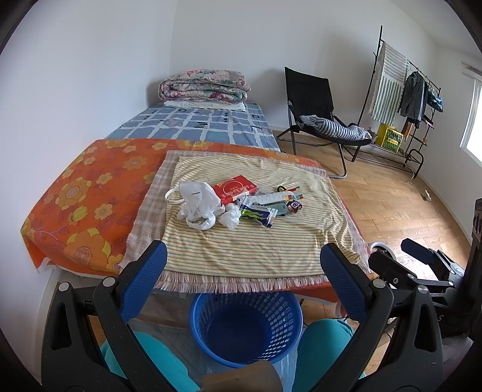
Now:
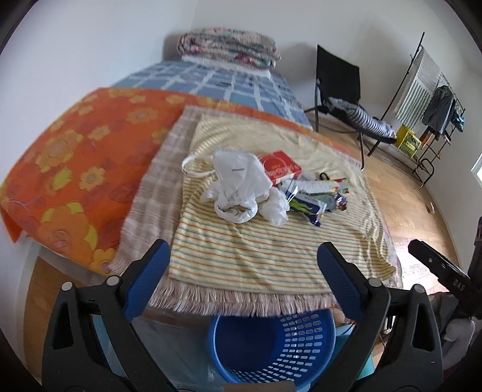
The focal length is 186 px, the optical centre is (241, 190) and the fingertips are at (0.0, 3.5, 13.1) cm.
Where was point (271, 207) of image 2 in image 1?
[226, 216]
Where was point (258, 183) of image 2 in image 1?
[211, 200]
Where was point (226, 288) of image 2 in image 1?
[195, 273]
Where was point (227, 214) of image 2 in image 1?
[194, 224]
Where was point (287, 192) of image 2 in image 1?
[242, 205]
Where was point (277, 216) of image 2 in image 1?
[230, 222]
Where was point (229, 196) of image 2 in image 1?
[194, 212]
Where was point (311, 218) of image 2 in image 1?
[263, 222]
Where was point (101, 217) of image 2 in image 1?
[112, 236]
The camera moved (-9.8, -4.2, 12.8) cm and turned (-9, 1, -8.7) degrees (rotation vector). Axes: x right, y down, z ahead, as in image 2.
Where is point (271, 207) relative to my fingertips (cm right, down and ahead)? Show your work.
Match in image 1: (226, 216)
Lens distortion: small
With the camera's turn undone = (226, 216) rotated by (9, -1, 8.7) degrees = (221, 184)
Disparity in x = 221 - 271 = -50 px
Pixels from centre = 221 - 241 = -20 px
Depth = (focal length * move right - pixels from centre * move ahead) / disparity = (186 * (-9.8) - (-20) * 12.8) / (-50) = (-1822.8 - (-256)) / (-50) = -1566.8 / (-50) = 31.3 cm
Right of the camera = (x - centre x) * depth / focal length = (271 - 241) * 31.3 / 186 = 5.0 cm
Down from the camera = (y - centre y) * depth / focal length = (207 - 190) * 31.3 / 186 = 2.9 cm
Offset = (right, down, depth) - fingertips = (5.0, 2.9, 31.3) - (0.0, 3.5, 13.1) = (5.0, -0.6, 18.2) cm
Would the fingertips close on that exact spot? no
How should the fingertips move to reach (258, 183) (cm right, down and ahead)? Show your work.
Match in image 1: (211, 200)
Lens distortion: small
With the camera's turn undone = (211, 200) rotated by (9, -1, 8.7) degrees = (209, 166)
Disparity in x = 209 - 258 = -49 px
Pixels from centre = 209 - 241 = -32 px
Depth = (focal length * move right - pixels from centre * move ahead) / disparity = (186 * (-9.8) - (-32) * 12.8) / (-49) = (-1822.8 - (-409.6)) / (-49) = -1413.2 / (-49) = 28.8 cm
Right of the camera = (x - centre x) * depth / focal length = (258 - 241) * 28.8 / 186 = 2.6 cm
Down from the camera = (y - centre y) * depth / focal length = (183 - 190) * 28.8 / 186 = -1.1 cm
Offset = (right, down, depth) - fingertips = (2.6, -1.1, 28.8) - (0.0, 3.5, 13.1) = (2.6, -4.6, 15.7) cm
Would the fingertips close on that exact spot? no
